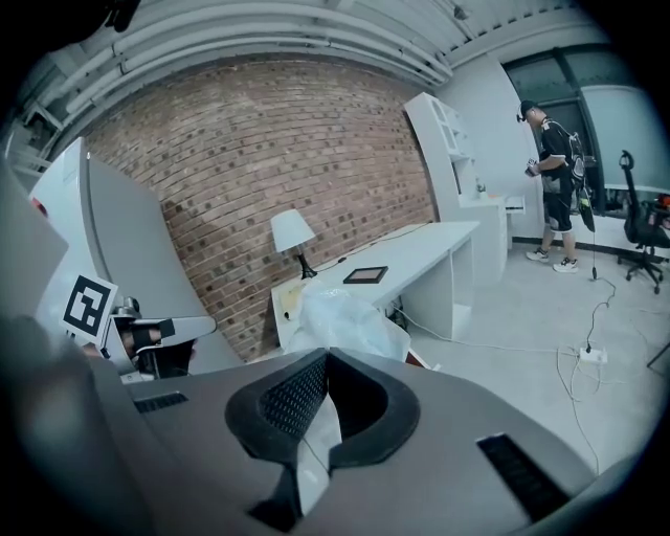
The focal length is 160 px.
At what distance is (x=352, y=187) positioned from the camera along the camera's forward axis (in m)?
1.060

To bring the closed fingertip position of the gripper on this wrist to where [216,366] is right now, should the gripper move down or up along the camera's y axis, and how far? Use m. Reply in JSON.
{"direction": "down", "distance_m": 0.369}

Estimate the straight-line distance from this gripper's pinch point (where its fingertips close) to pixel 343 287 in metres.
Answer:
0.499

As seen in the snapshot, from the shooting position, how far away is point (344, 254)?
1.078 m

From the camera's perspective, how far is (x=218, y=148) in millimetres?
654

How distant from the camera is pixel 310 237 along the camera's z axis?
0.773 meters

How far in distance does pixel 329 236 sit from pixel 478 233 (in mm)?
1380

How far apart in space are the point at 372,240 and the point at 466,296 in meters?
0.857

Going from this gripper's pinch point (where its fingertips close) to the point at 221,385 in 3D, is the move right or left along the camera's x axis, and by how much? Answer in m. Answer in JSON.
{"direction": "left", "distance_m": 0.041}

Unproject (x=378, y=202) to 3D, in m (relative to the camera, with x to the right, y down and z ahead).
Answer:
(0.349, -0.520, 1.176)

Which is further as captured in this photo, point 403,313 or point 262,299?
point 403,313

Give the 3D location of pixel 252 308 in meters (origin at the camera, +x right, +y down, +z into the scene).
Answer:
(-0.486, 0.239, 0.877)

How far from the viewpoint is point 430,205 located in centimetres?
149.1

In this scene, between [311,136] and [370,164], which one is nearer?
[311,136]

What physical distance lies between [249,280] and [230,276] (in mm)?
108

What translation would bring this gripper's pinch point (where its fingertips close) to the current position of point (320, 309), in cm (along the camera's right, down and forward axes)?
(-0.3, -2.1, 1.5)

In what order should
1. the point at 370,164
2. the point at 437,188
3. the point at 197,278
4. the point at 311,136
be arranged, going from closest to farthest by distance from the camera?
the point at 197,278 < the point at 311,136 < the point at 370,164 < the point at 437,188

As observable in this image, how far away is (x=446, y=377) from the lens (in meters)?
0.060

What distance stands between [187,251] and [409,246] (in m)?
1.191

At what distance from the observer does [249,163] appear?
2.471 ft

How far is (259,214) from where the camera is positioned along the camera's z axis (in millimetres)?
828

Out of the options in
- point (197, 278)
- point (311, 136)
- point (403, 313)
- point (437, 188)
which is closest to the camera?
point (197, 278)

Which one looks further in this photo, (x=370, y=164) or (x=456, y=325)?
(x=370, y=164)

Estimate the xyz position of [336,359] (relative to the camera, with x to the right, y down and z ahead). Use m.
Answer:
(0.002, 0.058, 0.093)

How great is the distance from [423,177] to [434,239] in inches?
43.43

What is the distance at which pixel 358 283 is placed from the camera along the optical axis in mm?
588

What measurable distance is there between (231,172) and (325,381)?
1044 millimetres
